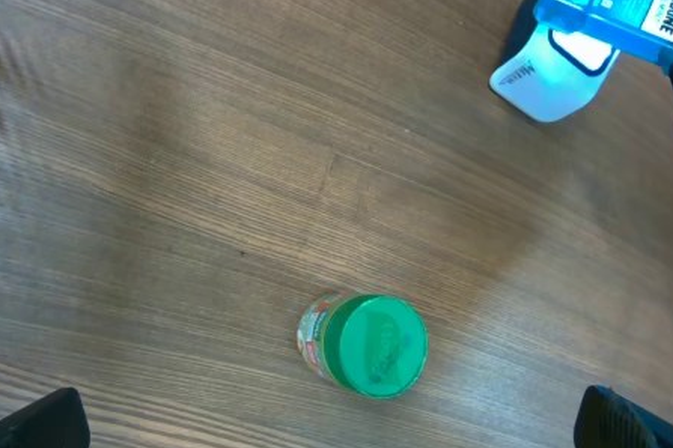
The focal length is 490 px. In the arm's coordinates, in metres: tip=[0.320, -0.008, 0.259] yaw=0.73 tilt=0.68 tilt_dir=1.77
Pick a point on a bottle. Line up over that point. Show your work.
Bottle: at (661, 27)
Going straight down, the gripper lands at: (185, 329)
Error right in the picture ≈ 0.282 m
Error up in the picture ≈ 0.207 m
Picture right, in the arm's axes = (cos(yaw), sin(yaw)) = (cos(0.73), sin(0.73)) = (0.745, 0.667)
Picture up, in the arm's axes = (-sin(yaw), cos(yaw)) = (-0.667, 0.745)
Move = error right × picture right + error up × picture up = 0.282 × (0.745, 0.667) + 0.207 × (-0.667, 0.745) = (0.072, 0.342) m
New position = tip + move = (0.320, -0.008) + (0.072, 0.342) = (0.392, 0.334) m
Length of the move = √(0.072² + 0.342²) = 0.349 m
Lined up before moving (within 0.02 m)? 0.349 ≥ 0.02, so no
